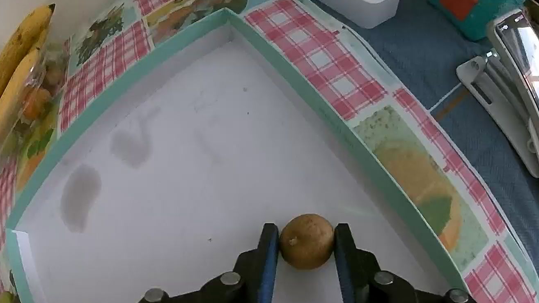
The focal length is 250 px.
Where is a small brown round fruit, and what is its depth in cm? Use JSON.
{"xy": [306, 241], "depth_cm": 10.6}
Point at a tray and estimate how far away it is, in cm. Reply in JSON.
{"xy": [181, 152], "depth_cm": 14.3}
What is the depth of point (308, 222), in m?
0.111
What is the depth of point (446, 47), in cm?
17.4
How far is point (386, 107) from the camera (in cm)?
15.4
